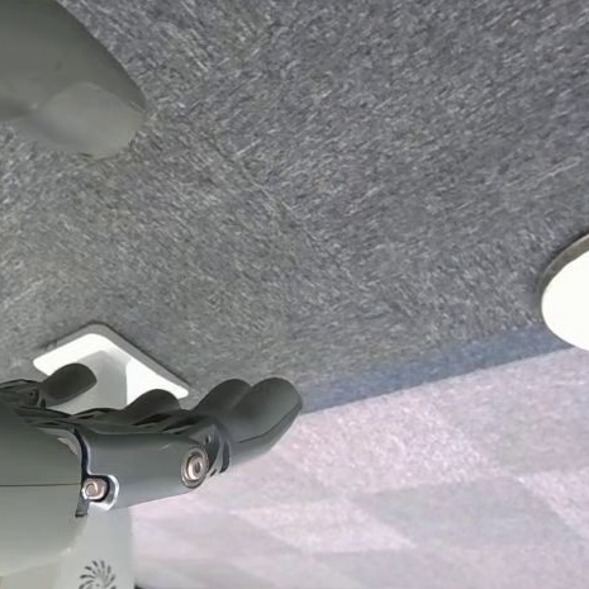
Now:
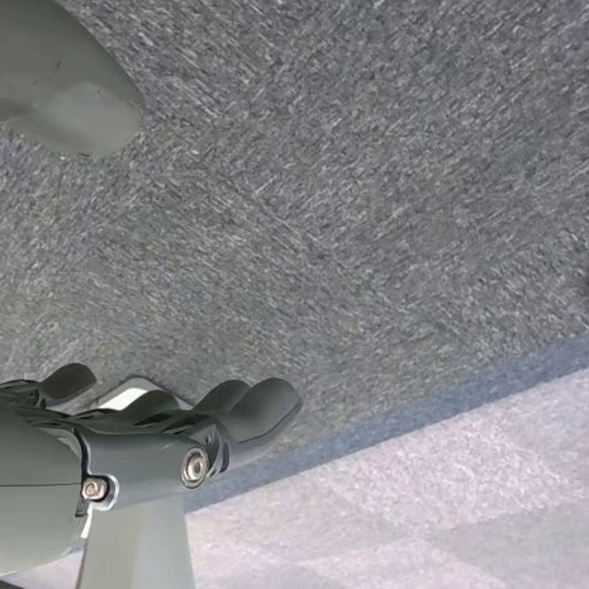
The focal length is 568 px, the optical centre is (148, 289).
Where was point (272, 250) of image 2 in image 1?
[246, 213]
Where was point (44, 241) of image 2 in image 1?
[18, 177]
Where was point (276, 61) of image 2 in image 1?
[275, 22]
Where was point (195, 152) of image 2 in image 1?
[182, 105]
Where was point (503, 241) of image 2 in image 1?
[467, 232]
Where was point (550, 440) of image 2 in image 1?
[477, 421]
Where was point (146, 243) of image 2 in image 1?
[121, 192]
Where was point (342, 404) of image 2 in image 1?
[292, 370]
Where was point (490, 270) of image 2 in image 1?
[450, 258]
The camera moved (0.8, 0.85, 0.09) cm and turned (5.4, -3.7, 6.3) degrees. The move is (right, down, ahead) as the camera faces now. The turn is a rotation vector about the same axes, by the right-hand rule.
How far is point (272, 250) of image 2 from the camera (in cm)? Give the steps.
In image 1: (246, 213)
Lens distortion: small
With the camera's turn undone = (246, 213) rotated by (-5.4, 3.7, -6.3) degrees = (277, 254)
Shift in x = 277 - 272 = 5 px, too small to triangulate
Depth ≈ 100.2 cm
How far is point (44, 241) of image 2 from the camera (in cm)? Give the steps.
In image 1: (18, 177)
Lens distortion: small
With the camera's turn undone = (18, 177) rotated by (-5.4, 3.7, -6.3) degrees = (49, 245)
Shift in x = 49 - 44 = 5 px, too small to triangulate
Depth ≈ 111.4 cm
